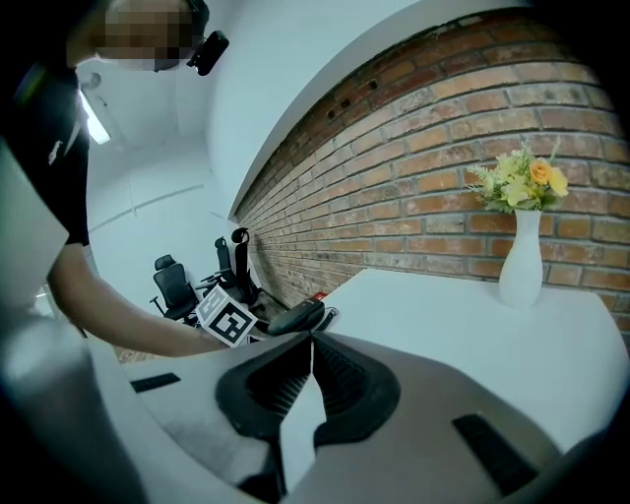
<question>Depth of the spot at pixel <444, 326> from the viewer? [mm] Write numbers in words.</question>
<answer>Two hundred twenty-three millimetres.</answer>
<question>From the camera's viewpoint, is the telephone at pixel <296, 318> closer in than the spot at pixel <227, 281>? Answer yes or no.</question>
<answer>Yes.</answer>
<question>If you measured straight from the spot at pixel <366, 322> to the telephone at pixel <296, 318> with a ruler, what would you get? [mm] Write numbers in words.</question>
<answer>One hundred sixty-two millimetres.</answer>
